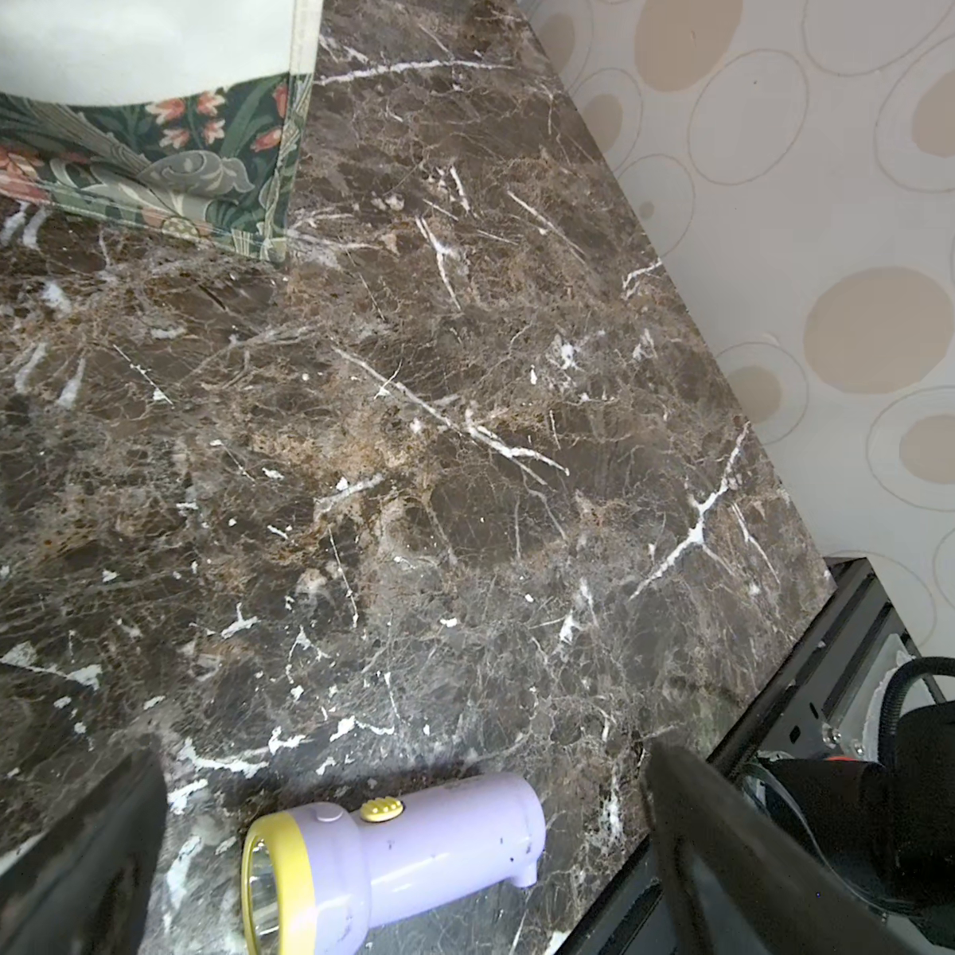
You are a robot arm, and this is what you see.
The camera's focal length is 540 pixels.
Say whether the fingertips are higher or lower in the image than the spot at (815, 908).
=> Higher
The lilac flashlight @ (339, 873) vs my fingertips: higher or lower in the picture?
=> Lower
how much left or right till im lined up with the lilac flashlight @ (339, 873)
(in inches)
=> 0.8 inches left
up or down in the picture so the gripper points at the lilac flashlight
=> Down
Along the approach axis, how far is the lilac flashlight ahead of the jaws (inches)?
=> 1.5 inches
